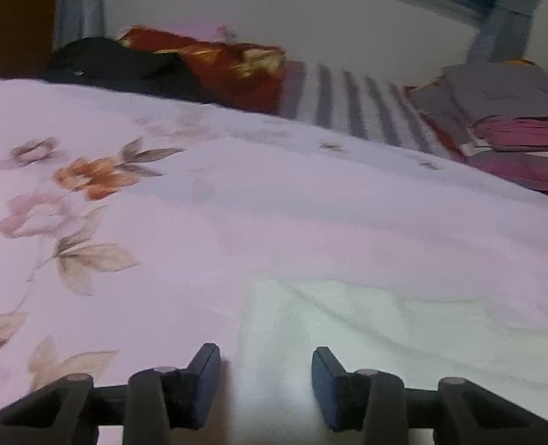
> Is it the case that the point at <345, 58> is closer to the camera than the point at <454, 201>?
nope
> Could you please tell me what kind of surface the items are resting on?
A bed with a floral sheet
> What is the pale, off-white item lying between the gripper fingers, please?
A piece of cloth
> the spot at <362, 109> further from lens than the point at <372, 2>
nope
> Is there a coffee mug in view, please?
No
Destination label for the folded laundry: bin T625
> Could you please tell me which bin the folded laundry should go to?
T625
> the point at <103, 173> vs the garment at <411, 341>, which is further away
the point at <103, 173>
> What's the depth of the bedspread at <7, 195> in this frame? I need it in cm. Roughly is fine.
about 22 centimeters
